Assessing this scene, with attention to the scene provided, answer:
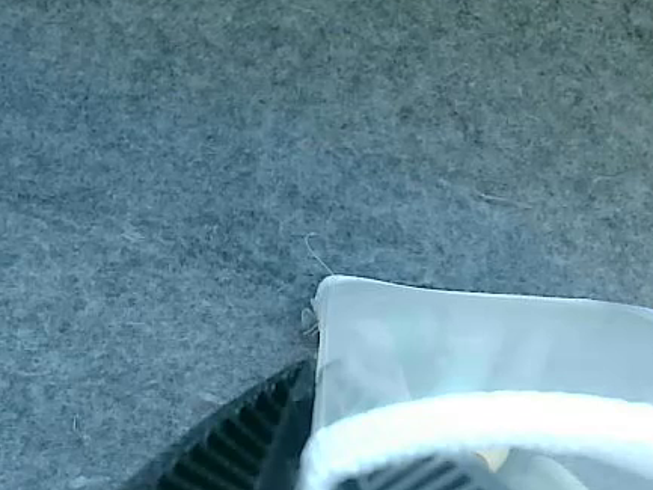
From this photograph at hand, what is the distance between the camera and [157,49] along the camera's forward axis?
26.0cm

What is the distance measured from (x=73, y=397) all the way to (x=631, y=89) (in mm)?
245

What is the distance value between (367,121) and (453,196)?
44 millimetres

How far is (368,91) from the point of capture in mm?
265

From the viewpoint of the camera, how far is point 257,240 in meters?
0.255

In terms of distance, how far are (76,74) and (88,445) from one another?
135mm

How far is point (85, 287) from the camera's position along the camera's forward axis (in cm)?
24.6

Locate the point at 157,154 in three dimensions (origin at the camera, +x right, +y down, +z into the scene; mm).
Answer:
(-62, -33, 254)

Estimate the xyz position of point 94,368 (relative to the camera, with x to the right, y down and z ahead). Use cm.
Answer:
(-8.3, 4.4, 24.4)

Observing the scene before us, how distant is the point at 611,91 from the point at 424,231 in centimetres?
9.6

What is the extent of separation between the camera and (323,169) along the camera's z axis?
26.0cm

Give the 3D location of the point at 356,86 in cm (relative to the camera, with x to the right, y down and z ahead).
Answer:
(1.2, -6.1, 26.4)

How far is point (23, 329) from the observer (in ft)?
0.797

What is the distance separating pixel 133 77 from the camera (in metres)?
0.257

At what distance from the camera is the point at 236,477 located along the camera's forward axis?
0.327ft

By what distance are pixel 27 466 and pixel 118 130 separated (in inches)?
4.89

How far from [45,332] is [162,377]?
0.044 metres

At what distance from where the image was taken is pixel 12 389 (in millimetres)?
241
